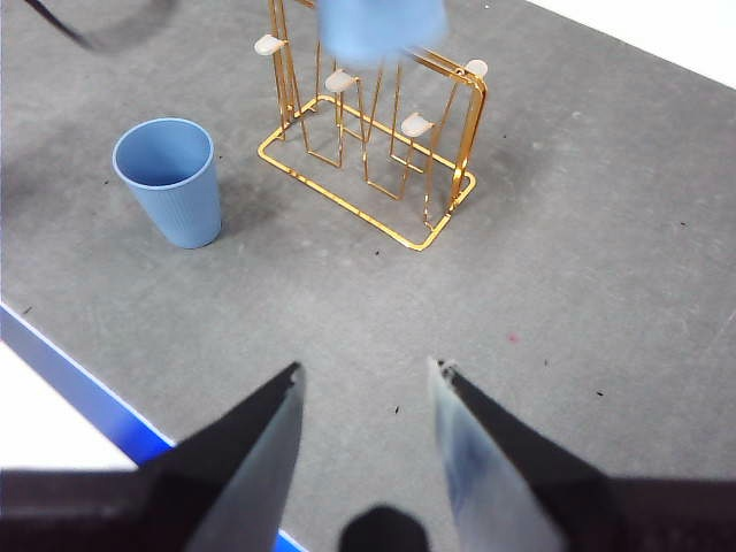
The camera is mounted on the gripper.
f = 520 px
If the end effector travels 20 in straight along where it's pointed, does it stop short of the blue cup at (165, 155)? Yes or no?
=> No.
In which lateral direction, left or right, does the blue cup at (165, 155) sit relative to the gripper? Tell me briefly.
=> With the gripper as reference, the blue cup at (165, 155) sits to the left.
